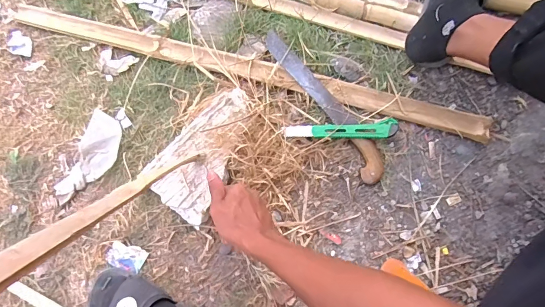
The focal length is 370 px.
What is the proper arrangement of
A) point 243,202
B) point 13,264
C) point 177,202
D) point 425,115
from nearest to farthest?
1. point 13,264
2. point 243,202
3. point 177,202
4. point 425,115

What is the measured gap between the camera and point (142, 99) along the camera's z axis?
0.687 metres

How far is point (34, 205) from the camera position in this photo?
65.4cm

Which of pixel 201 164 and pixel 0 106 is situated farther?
pixel 0 106

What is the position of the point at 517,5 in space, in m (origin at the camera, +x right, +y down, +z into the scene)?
(0.432, -0.262, 0.661)

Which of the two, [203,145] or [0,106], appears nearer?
[203,145]

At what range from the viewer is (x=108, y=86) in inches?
27.28

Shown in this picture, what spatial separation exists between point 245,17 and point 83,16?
317mm

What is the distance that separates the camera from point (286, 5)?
2.315 feet

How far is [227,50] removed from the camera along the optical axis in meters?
0.703

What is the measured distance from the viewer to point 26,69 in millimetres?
710

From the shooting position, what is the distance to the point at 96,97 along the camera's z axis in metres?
0.684

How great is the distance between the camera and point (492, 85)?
0.663m

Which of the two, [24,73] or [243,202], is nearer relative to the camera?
[243,202]

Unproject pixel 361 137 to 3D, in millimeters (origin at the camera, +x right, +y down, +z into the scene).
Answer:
(150, -28, 629)

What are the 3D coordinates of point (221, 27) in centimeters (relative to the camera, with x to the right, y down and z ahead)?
(-9.9, -24.0, 71.1)

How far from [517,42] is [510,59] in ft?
0.071

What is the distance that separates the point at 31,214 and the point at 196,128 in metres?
0.336

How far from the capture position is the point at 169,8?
0.728 metres

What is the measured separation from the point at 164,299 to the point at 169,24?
1.623 feet

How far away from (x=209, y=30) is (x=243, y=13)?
0.239ft

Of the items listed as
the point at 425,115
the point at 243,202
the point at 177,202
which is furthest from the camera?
the point at 425,115

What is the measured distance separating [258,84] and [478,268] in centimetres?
48.8
